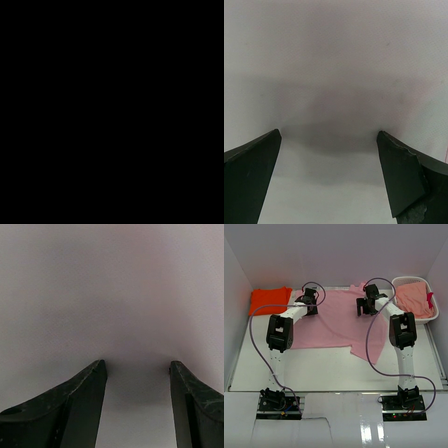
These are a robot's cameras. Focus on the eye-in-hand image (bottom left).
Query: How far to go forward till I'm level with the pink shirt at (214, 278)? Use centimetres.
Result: The pink shirt at (214, 278) is 3.4 cm ahead.
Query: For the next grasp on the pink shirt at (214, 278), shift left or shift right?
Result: I'm going with right.
